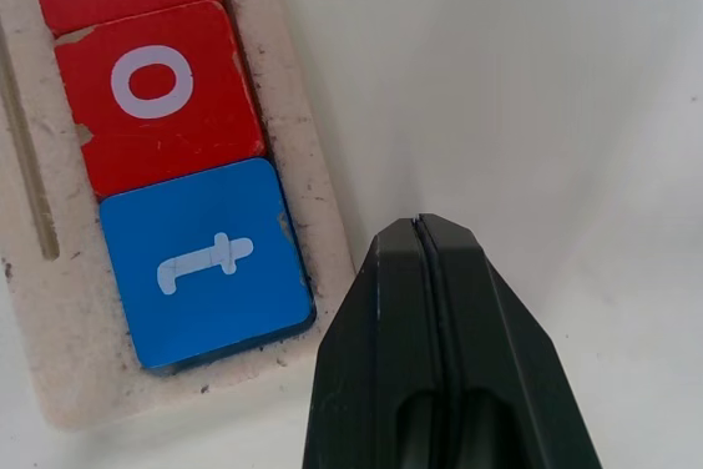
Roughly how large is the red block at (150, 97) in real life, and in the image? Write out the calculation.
Physical size ~ 3.4 cm
Opposite edges: (74, 118), (243, 73)
Size in pixels = sqrt((243 - 74)**2 + (118 - 73)**2) = 175 px
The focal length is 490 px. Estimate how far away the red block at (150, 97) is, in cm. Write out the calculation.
Distance from the camera = focal length * physical size / size in pixels = 490 * 3.4 / 175 = 9.5 cm
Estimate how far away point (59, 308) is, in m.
0.093
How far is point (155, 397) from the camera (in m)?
0.095
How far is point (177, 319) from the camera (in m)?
0.087
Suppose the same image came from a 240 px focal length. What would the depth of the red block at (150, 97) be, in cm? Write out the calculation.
Distance from the camera = focal length * physical size / size in pixels = 240 * 3.4 / 175 = 4.7 cm
